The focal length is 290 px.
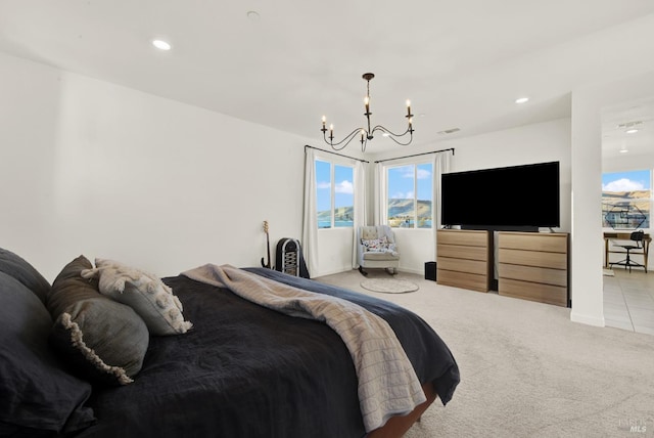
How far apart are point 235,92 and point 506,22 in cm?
273

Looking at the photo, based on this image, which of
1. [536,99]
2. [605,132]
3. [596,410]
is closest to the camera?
[596,410]

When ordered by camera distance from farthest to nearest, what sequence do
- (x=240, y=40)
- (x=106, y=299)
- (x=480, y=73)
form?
(x=480, y=73)
(x=240, y=40)
(x=106, y=299)

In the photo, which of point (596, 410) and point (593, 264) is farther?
point (593, 264)

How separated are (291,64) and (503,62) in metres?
2.00

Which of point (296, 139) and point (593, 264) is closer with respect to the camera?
point (593, 264)

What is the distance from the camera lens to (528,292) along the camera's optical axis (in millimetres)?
4035

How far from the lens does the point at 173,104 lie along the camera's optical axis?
3.67 m

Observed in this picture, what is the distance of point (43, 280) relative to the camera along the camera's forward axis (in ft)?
4.98

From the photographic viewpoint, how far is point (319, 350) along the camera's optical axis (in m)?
1.15

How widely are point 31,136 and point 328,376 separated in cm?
357

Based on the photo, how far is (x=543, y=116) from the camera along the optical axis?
4.09 metres

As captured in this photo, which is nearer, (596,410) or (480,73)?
(596,410)

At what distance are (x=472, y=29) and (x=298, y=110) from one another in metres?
2.28

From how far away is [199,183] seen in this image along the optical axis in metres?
3.91

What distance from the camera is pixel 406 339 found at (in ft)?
4.80

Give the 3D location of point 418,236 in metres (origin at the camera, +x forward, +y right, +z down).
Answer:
(5.84, 1.84, 0.36)

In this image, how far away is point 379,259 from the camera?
17.6ft

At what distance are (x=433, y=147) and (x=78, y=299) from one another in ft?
18.7

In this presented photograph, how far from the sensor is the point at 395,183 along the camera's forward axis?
20.8ft

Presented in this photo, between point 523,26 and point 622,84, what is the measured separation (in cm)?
172

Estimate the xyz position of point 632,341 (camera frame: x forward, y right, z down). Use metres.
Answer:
(2.70, 2.84, 1.14)

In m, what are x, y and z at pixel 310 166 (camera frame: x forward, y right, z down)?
(5.22, -0.30, -0.95)
